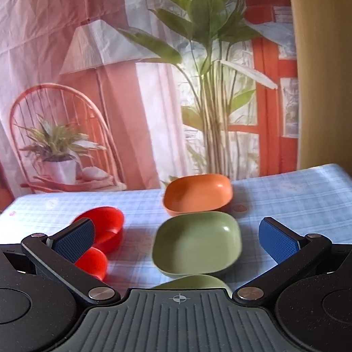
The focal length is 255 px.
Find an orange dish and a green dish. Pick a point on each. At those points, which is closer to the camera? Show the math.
Orange dish: pixel (198, 193), depth ≈ 59.1 cm
Green dish: pixel (197, 244), depth ≈ 43.9 cm
Compare the depths: 43.9 < 59.1
Closer to the camera: green dish
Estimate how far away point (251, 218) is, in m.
0.476
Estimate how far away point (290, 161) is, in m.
0.621
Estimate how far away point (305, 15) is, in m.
0.476
